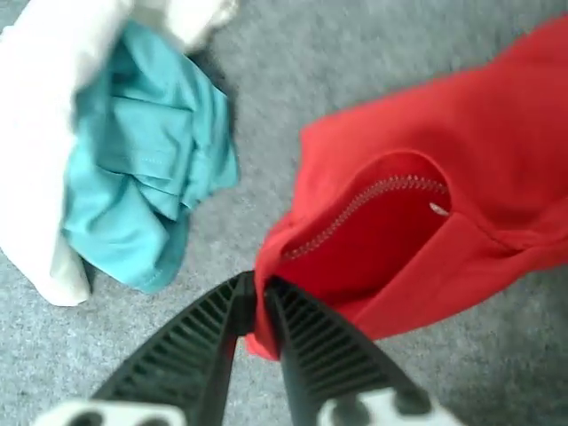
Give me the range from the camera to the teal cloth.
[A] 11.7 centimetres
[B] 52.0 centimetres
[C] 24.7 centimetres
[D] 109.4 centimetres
C
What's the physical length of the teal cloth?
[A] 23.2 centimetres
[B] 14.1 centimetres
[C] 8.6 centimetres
B
